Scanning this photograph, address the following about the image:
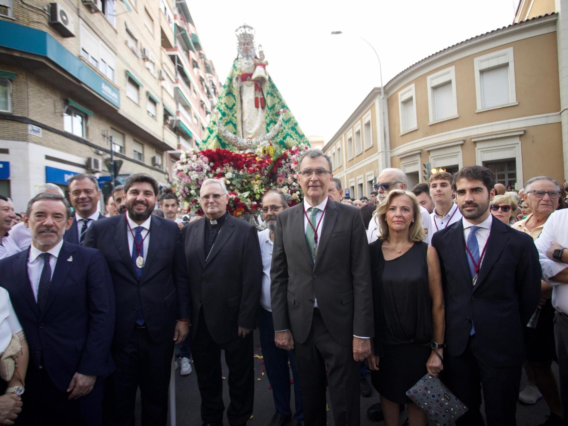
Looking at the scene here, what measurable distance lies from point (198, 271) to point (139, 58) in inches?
799

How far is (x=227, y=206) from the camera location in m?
3.96

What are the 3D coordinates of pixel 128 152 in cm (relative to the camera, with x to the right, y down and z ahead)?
(-891, -349, 1828)

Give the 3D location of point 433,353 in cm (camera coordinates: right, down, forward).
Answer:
(108, 102, 229)

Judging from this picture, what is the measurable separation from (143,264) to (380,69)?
16.6m

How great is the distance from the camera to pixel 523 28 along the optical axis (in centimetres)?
1251

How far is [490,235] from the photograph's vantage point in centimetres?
224

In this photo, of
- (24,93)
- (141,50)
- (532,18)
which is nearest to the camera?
(24,93)

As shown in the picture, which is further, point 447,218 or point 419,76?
point 419,76

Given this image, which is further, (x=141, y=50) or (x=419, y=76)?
(x=141, y=50)

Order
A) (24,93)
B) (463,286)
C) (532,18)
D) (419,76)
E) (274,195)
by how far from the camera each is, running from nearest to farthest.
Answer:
(463,286) < (274,195) < (24,93) < (532,18) < (419,76)

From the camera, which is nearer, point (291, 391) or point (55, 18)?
point (291, 391)

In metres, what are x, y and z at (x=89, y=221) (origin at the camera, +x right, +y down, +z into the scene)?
(-2.17, 0.09, 3.55)

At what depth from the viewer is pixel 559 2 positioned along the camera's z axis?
11.6m

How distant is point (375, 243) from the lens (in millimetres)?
2531

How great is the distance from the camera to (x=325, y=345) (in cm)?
232

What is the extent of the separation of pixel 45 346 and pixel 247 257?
1.53 metres

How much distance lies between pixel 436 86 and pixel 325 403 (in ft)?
53.7

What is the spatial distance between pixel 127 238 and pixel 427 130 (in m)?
16.2

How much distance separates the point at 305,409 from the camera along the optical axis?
2.40 m

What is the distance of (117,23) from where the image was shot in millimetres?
16277

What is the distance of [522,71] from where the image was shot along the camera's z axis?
41.7 feet

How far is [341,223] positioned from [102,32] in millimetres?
17230
